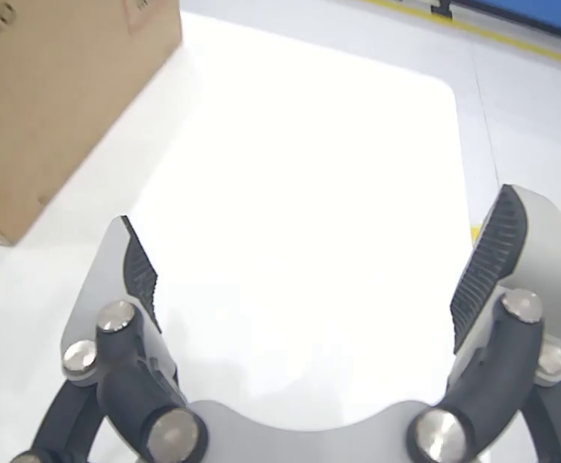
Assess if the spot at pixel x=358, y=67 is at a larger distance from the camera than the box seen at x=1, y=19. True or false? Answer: true
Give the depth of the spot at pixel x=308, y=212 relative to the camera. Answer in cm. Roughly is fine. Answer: 33 centimetres
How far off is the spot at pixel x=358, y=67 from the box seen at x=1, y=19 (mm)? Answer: 373 millimetres
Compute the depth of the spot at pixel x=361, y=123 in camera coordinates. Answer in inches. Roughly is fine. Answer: 16 inches
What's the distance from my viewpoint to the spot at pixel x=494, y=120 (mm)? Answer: 1484 millimetres
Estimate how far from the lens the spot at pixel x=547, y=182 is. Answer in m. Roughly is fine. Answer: 1.31 metres
